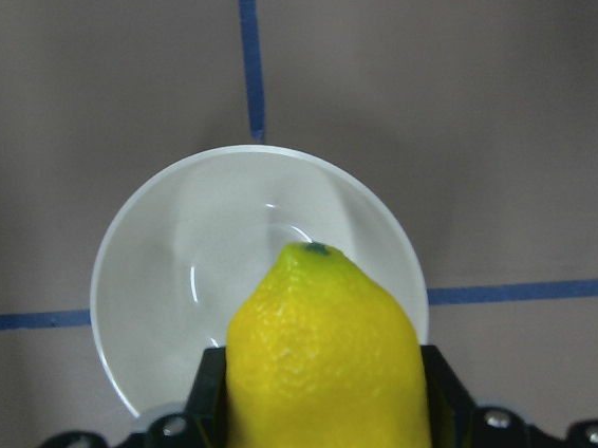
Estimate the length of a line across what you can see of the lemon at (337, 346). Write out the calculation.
Physical size ≈ 5.5 cm
Endpoints: (227, 346), (418, 346)
Apparent size = 418 − 227 = 191 px
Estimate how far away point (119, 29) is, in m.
0.280
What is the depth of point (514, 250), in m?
0.272
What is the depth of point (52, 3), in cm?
28.2
